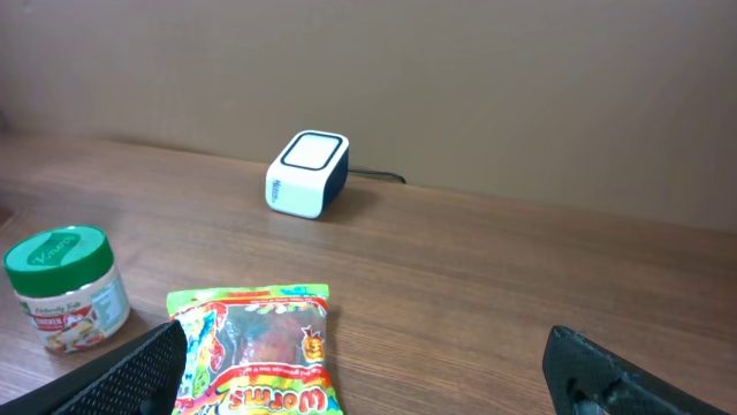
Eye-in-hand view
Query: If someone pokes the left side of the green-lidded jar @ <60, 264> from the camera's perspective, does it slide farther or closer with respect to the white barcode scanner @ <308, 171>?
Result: closer
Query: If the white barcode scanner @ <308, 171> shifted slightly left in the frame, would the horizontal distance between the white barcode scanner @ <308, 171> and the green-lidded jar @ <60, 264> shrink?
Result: yes
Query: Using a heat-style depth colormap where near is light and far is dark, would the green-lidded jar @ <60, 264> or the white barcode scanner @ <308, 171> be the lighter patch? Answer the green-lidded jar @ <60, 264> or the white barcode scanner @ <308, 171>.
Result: the green-lidded jar
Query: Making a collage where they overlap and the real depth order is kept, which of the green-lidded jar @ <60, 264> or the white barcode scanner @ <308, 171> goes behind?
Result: the white barcode scanner
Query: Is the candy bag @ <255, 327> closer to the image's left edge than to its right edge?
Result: yes
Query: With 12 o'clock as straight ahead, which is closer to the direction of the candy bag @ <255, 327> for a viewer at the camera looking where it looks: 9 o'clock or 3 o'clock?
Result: 9 o'clock
